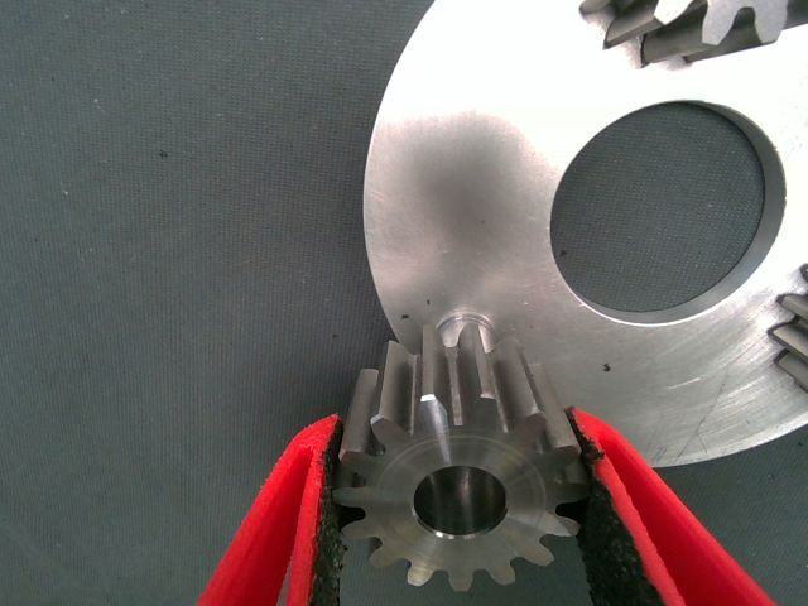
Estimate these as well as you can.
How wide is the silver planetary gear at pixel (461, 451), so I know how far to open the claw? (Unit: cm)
Probably around 4.0 cm.

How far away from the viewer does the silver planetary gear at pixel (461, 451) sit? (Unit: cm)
Roughly 7.8 cm.

